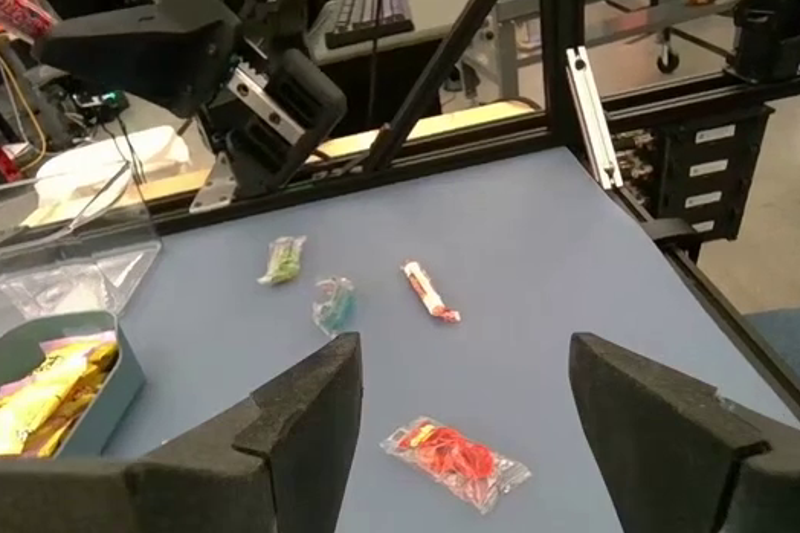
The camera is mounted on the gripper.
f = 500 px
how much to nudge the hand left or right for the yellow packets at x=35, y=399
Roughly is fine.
0.26 m to the left
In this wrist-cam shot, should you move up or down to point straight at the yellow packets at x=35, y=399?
down
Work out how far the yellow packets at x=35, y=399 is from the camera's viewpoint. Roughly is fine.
0.31 m
